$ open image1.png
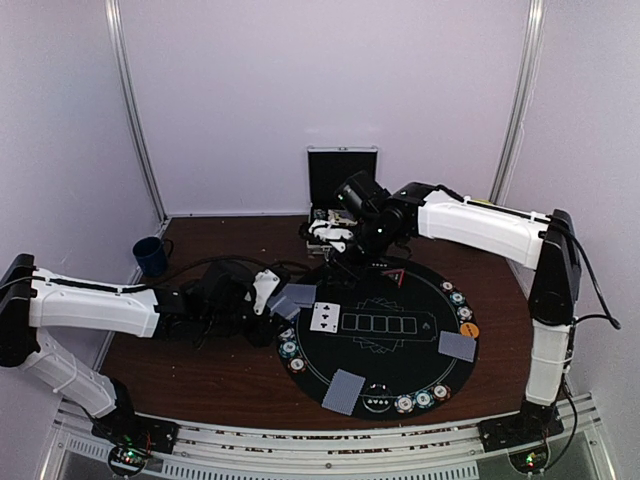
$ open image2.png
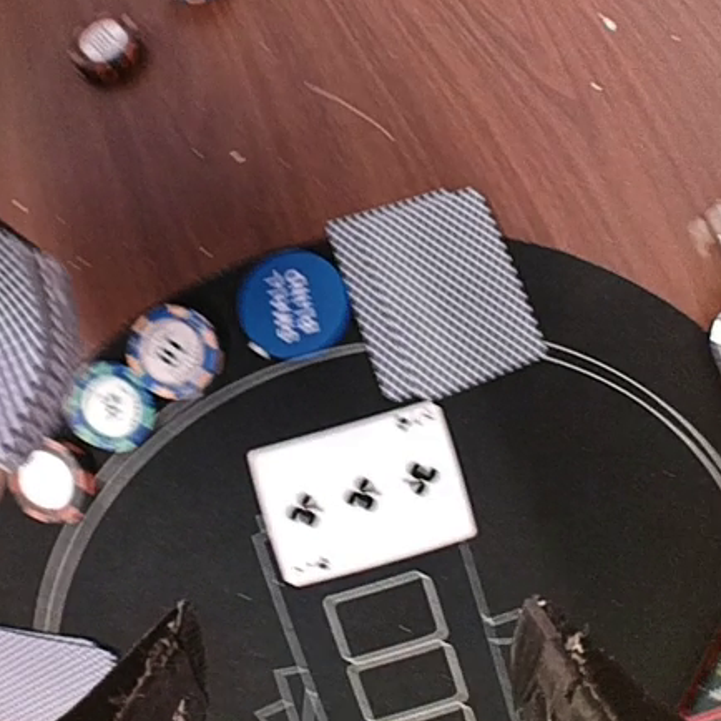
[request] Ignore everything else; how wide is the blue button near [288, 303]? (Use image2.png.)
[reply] It measures about 49 millimetres.
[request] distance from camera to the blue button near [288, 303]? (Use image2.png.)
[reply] Around 250 millimetres.
